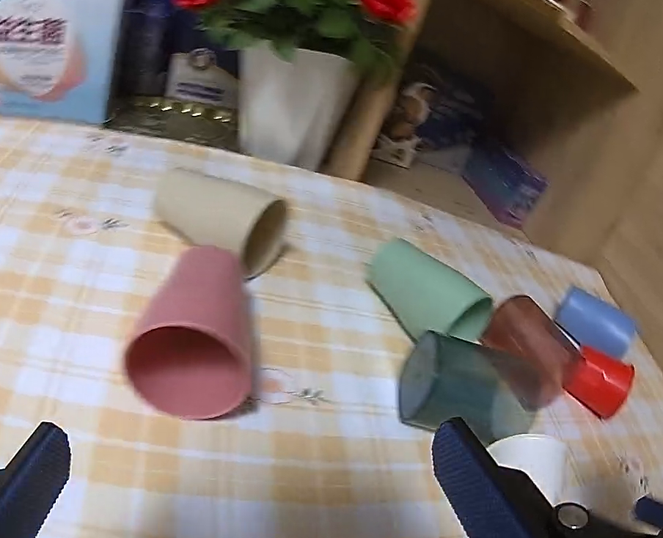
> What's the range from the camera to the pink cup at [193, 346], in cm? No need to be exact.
Looks like 27 cm.
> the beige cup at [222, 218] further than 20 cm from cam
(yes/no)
yes
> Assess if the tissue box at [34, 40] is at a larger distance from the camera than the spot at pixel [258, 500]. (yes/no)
yes
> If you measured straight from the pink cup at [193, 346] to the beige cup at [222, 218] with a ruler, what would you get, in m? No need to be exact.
Somewhere around 0.11 m.
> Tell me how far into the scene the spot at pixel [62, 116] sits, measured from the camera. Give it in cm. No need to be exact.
55 cm or so.
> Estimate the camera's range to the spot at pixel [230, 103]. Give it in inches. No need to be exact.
It's about 31 in away.
